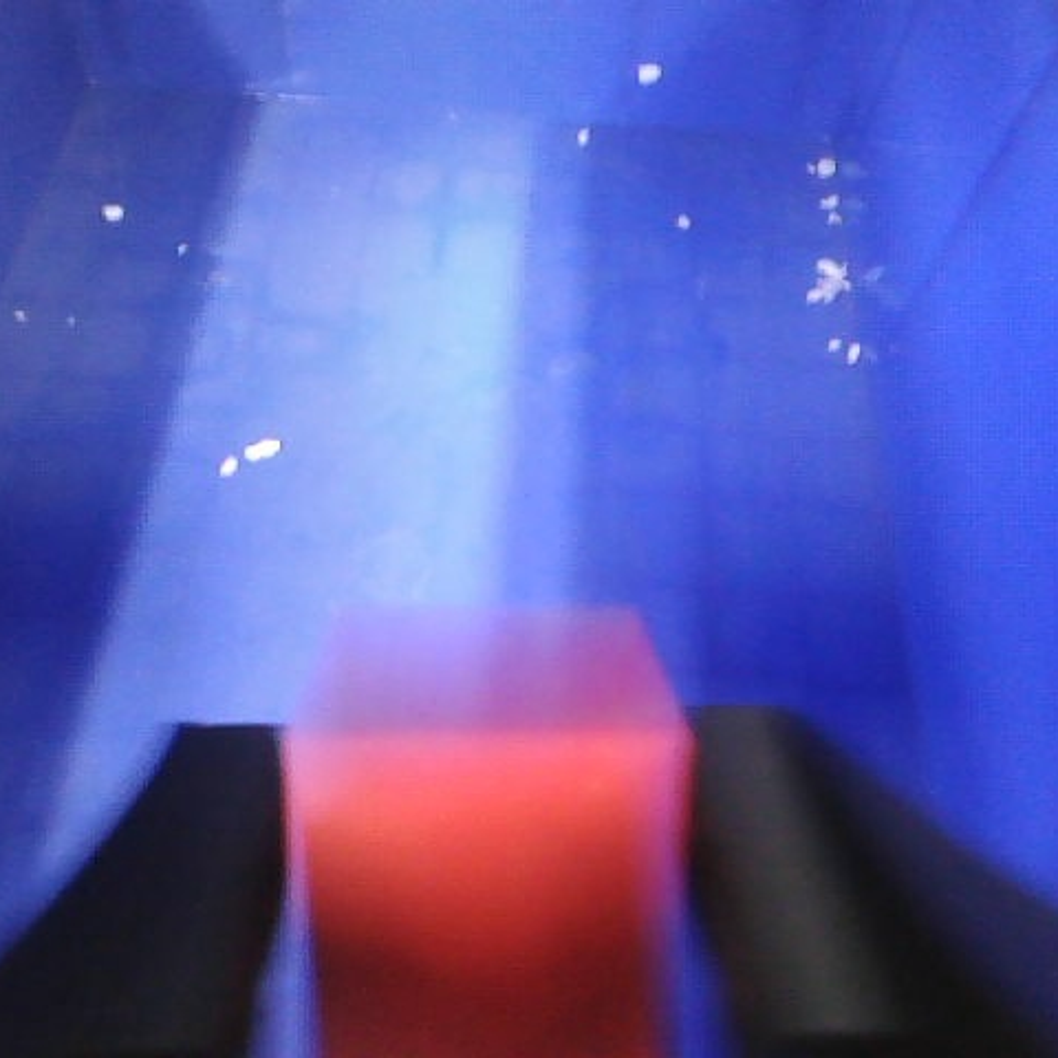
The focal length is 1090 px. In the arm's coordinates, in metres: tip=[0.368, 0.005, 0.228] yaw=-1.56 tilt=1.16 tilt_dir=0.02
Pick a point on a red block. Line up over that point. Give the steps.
Red block: pixel (488, 847)
Spot straight below the gripper: (472, 764)
Offset right in the image ≈ 0.001 m
Offset up in the image ≈ -0.019 m
Image right, in the arm's axes = (cos(yaw), sin(yaw)) = (cos(-1.56), sin(-1.56)) = (0.011, -1.000)
Image up, in the arm's axes = (-sin(yaw), cos(yaw)) = (1.000, 0.011)
Move = offset right × image right + offset up × image up = 0.001 × (0.011, -1.000) + (-0.019) × (1.000, 0.011) = (-0.019, -0.001) m
New position = tip + move = (0.368, 0.005) + (-0.019, -0.001) = (0.349, 0.004) m
Length of the move = √((-0.019)² + (-0.001)²) = 0.019 m
Lined up before the move (within 0.02 m)? 0.019 < 0.02, so yes
